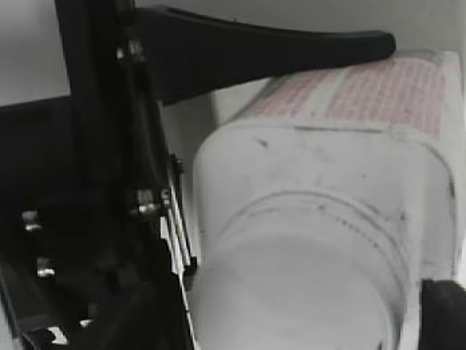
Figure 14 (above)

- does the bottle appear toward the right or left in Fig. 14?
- right
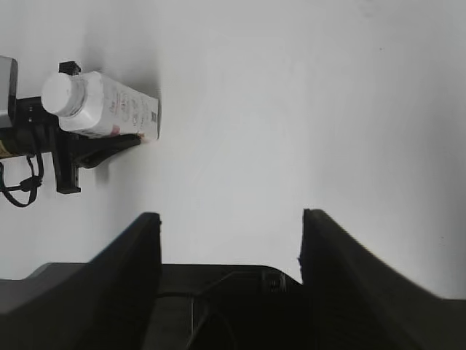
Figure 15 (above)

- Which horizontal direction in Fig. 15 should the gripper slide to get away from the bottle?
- right
